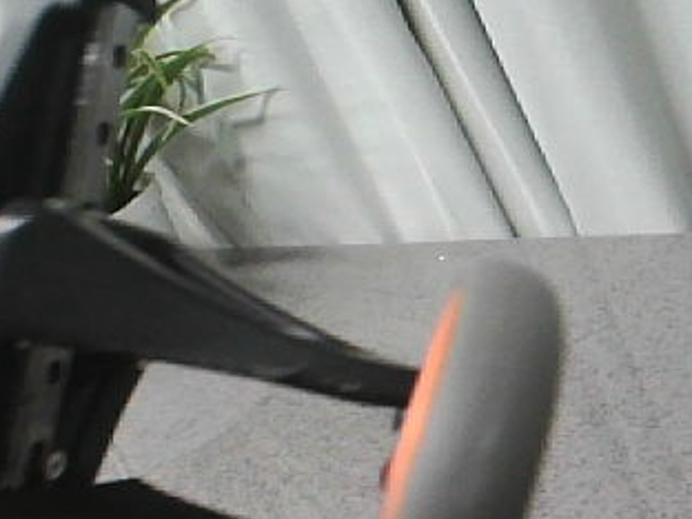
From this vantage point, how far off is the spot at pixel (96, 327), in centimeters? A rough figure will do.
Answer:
19 cm or so.
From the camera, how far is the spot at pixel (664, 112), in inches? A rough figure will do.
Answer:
The camera is 29 in from the spot at pixel (664, 112).
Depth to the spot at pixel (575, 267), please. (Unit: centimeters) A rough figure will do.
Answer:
Looks like 83 cm.
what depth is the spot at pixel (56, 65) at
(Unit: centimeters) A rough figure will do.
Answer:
20 cm, roughly.
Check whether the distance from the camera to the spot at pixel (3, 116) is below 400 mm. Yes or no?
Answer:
yes
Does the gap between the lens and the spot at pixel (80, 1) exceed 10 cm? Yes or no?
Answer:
yes
